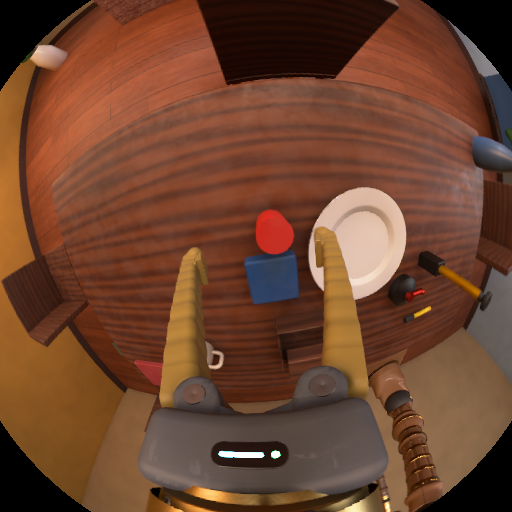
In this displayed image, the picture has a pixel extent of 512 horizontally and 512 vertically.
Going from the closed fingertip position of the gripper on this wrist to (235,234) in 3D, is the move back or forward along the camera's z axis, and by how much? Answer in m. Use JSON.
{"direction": "forward", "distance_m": 0.124}

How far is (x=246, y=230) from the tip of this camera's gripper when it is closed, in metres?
0.13

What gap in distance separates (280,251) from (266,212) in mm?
84

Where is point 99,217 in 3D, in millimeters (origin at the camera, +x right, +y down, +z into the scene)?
(-396, -97, 338)

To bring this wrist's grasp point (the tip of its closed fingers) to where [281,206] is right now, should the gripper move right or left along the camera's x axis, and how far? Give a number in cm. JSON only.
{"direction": "right", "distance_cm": 4.4}

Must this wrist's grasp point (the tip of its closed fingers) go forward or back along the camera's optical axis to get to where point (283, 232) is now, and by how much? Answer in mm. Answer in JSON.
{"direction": "forward", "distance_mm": 30}

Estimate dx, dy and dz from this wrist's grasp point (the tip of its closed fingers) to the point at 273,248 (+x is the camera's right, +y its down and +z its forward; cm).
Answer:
(2.2, -0.5, 3.9)

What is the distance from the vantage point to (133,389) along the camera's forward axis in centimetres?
217.3

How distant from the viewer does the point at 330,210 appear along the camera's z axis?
32.0 cm

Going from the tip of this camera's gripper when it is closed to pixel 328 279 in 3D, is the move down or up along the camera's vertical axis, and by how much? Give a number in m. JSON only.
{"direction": "down", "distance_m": 0.022}

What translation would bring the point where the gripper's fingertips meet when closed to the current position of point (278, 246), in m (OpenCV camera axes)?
(0.029, -0.008, 0.037)

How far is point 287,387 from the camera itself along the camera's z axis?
184.2cm

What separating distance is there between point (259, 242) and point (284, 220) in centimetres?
4.9

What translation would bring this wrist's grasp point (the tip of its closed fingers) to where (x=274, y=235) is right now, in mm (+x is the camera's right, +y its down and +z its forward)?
(23, -24, 31)

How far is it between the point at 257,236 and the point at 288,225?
4.8cm

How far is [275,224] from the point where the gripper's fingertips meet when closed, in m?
0.05

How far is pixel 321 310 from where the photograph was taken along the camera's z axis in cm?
41.5

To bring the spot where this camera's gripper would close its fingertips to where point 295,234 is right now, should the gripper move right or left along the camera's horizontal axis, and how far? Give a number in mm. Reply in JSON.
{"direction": "right", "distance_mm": 74}

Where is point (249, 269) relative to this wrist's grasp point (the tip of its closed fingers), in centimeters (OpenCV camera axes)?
(-1.6, 3.2, 11.2)

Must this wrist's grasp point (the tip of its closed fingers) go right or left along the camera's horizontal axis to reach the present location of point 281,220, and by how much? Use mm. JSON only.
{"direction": "right", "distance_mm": 32}
